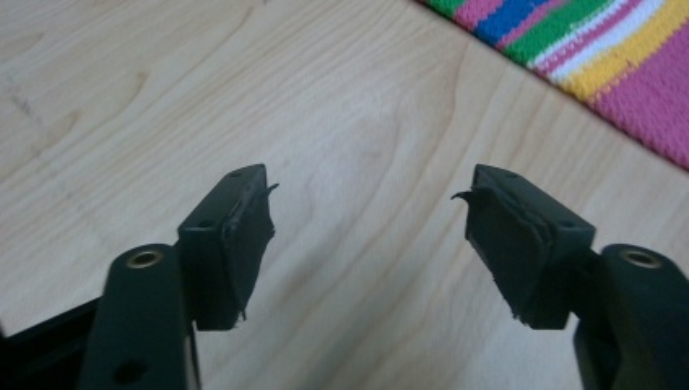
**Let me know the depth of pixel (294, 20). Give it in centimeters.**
18.6 cm.

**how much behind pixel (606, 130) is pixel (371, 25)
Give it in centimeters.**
2.9 cm.

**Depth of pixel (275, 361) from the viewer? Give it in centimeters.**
11.6 cm.

